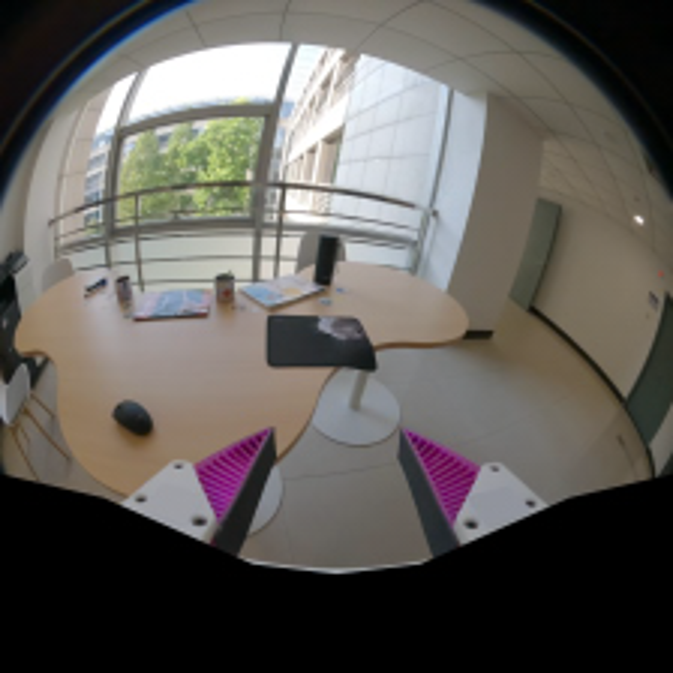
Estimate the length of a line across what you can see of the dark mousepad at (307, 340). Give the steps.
True span ≈ 29.2 cm
Opposite edges: (267, 338), (369, 344)
Apparent span = √((369 - 267)² + (344 - 338)²) = 102 px
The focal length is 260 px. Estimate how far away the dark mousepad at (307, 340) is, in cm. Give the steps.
Depth = focal length × true span / apparent span = 260 × 29.2 / 102 = 74.4 cm
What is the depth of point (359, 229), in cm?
227.9
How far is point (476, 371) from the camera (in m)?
2.066
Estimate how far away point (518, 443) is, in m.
1.386
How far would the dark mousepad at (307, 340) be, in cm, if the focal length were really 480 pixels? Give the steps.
Depth = focal length × true span / apparent span = 480 × 29.2 / 102 = 137.4 cm
